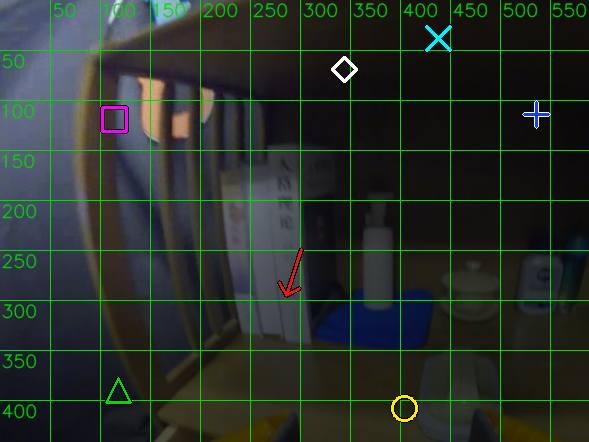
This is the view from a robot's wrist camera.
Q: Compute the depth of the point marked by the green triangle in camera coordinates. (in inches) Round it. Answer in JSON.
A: {"result_in": 43}
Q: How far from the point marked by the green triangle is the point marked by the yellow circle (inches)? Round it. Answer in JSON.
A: {"result_in": 49}
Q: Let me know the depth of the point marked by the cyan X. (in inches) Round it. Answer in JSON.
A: {"result_in": 10}
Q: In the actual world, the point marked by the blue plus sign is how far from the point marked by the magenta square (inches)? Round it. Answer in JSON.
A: {"result_in": 20}
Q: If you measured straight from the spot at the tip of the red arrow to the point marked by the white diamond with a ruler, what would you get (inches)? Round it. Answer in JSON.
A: {"result_in": 12}
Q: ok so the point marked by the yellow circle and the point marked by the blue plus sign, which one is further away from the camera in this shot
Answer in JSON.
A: {"result": "point marked by the blue plus sign"}
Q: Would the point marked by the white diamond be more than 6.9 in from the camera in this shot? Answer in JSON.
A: {"result": true}
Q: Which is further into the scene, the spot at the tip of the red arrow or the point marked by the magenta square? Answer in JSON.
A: {"result": "spot at the tip of the red arrow"}
